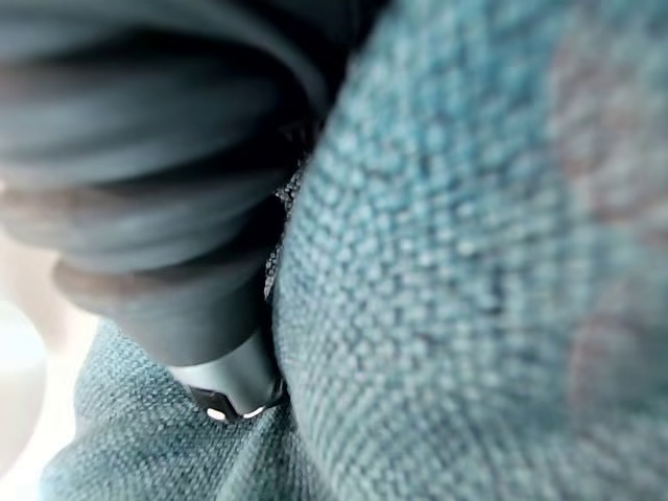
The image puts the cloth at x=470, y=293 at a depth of 1.6 inches.
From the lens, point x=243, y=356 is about 2.6 inches away.
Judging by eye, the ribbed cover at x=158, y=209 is 1.7 inches from the camera.
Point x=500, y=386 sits 1.6 inches from the camera.
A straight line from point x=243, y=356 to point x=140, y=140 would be 1.8 inches long.
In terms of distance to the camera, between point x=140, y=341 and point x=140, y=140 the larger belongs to point x=140, y=341.
